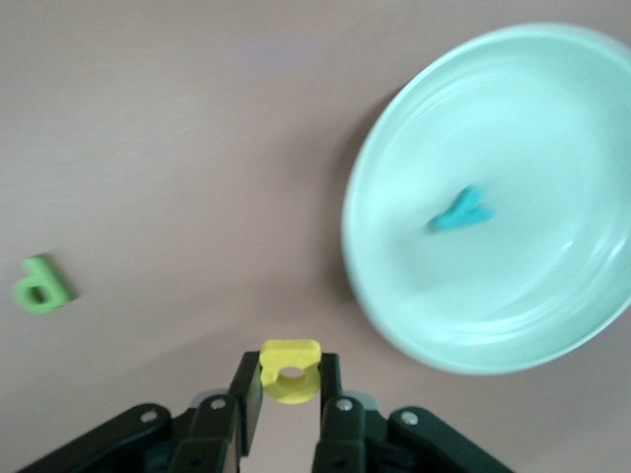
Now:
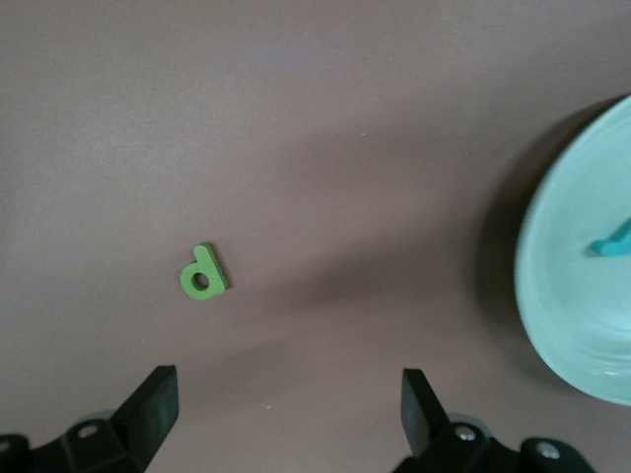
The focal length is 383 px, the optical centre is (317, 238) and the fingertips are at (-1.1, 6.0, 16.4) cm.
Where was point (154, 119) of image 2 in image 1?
out of view
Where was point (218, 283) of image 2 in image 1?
[60, 295]
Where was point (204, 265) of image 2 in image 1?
[42, 279]
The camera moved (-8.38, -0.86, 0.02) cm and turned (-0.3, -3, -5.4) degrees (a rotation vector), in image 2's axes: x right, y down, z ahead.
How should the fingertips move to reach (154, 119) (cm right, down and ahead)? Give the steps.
In image 1: out of view, so can't triangulate
Estimated depth ≈ 21.1 cm
Right of the camera = (x - centre x) * depth / focal length = (154 - 317) * 21.1 / 383 = -9.0 cm
Down from the camera = (y - centre y) * depth / focal length = (119 - 238) * 21.1 / 383 = -6.6 cm
Offset = (right, down, depth) - fingertips = (-9.0, -6.6, 21.1) - (-1.1, 6.0, 16.4) = (-7.9, -12.6, 4.7) cm
Would closing now pinch that exact spot? no
